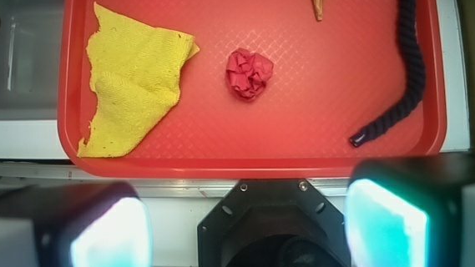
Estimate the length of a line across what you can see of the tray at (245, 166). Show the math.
Real span ≈ 40.8 cm
Edges: (62, 41), (439, 41)
Span in the image = 439 - 62 = 377 px
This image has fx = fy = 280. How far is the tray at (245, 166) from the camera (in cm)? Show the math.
Depth = focal length * real span / span in the image = 280 * 40.8 / 377 = 30.3 cm
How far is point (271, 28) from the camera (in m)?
0.303
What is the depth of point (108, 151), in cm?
28.3
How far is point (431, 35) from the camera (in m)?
0.290
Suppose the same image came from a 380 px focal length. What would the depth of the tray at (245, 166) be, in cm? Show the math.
Depth = focal length * real span / span in the image = 380 * 40.8 / 377 = 41.1 cm
